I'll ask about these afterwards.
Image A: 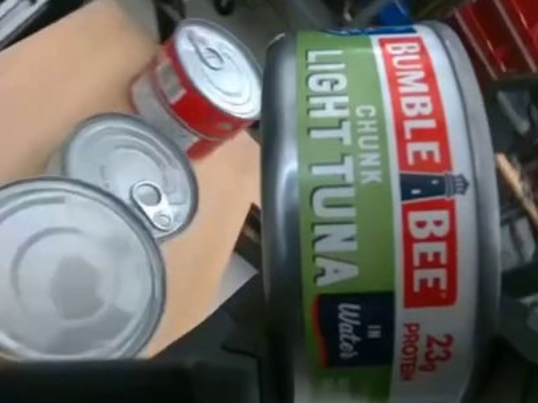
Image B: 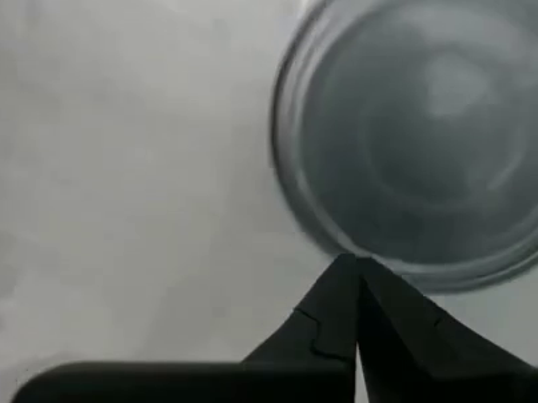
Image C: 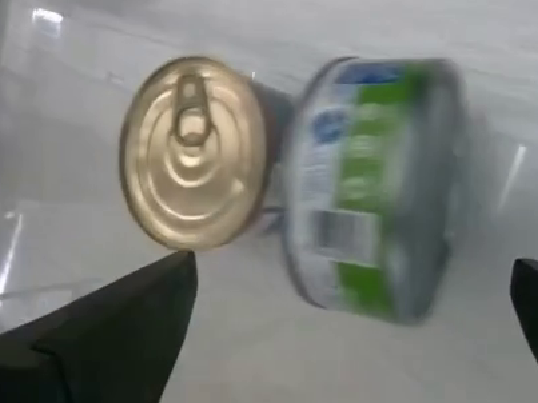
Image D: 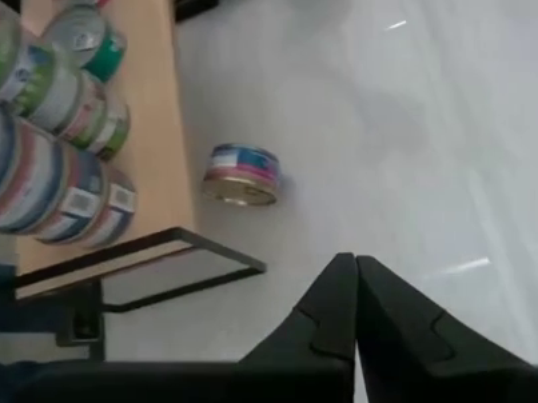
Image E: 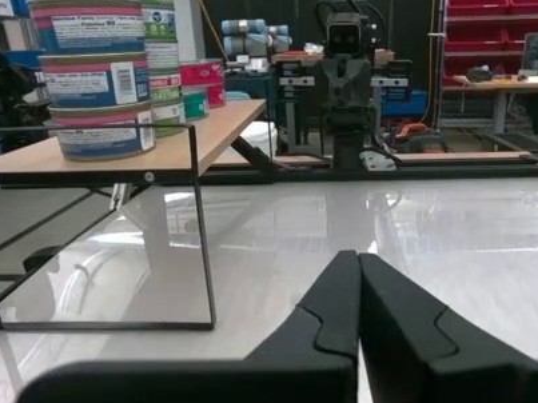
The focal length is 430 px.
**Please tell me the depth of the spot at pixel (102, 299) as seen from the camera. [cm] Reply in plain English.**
It's about 45.4 cm away.

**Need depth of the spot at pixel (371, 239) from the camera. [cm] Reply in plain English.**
53.6 cm or so.

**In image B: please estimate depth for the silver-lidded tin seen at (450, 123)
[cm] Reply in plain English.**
It's roughly 11.8 cm from the lens.

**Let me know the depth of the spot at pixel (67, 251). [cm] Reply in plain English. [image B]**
17.9 cm.

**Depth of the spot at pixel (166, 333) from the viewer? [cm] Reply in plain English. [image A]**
Roughly 27.1 cm from the viewpoint.

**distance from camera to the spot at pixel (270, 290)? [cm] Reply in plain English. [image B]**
Depth: 16.4 cm.

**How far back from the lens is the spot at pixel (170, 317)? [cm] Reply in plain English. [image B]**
It's 17.7 cm away.

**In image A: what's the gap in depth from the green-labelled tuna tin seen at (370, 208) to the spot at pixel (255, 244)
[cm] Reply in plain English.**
50.2 cm.

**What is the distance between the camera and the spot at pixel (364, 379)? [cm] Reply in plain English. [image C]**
Its depth is about 19.6 cm.

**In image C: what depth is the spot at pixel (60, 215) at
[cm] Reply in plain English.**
That's 33.2 cm.

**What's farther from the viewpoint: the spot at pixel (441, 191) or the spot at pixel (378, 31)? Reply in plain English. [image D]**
the spot at pixel (378, 31)

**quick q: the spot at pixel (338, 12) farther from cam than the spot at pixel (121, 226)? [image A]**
yes

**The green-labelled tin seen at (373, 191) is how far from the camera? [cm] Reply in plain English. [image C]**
Maybe 11.3 cm.

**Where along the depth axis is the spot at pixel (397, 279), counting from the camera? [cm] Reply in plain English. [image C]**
Maybe 11.4 cm.

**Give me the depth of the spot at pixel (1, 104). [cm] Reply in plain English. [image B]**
Roughly 16.8 cm.

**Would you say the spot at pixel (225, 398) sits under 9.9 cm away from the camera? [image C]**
no

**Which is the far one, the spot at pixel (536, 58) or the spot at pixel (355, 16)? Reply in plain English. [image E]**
The spot at pixel (536, 58) sits farther back.

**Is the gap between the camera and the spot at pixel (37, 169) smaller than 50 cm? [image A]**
yes

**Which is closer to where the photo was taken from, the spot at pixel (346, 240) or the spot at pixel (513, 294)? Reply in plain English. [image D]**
That's the spot at pixel (513, 294).

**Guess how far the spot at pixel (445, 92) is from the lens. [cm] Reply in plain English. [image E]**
422.1 cm from the camera.

